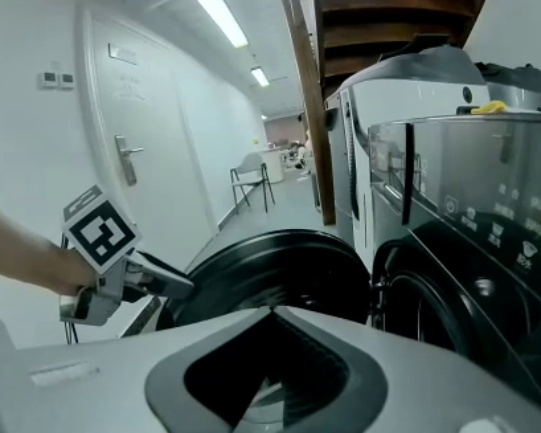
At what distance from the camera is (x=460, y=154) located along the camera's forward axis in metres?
0.115

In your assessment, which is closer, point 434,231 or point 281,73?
point 434,231

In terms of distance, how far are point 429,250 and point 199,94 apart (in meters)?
2.746

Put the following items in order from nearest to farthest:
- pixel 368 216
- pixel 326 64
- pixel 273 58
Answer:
pixel 368 216
pixel 326 64
pixel 273 58

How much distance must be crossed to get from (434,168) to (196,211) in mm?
2079

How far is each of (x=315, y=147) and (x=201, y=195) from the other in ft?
4.279

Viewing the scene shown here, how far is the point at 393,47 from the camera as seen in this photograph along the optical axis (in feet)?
3.423

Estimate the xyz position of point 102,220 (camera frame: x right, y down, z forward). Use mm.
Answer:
(-169, 5, 169)

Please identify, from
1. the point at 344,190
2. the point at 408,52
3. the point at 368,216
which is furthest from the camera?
the point at 344,190

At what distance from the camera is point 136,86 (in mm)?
1208

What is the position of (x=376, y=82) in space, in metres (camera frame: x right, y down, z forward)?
(0.324, -0.413, 0.503)

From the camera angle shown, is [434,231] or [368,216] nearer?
[434,231]

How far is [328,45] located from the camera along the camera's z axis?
106.0 centimetres

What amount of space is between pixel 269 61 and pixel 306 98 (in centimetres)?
256.9

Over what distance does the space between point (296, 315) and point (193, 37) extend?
3.188m

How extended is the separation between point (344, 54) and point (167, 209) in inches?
72.88

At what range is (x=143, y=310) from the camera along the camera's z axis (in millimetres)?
1076

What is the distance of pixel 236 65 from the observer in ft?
10.453

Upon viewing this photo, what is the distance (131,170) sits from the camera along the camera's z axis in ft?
3.873

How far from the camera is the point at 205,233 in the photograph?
214.2 centimetres

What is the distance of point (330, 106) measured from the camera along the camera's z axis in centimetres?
85.7

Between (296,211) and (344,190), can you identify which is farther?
(296,211)

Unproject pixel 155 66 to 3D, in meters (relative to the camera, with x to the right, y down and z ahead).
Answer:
(-1.031, -1.316, 1.391)
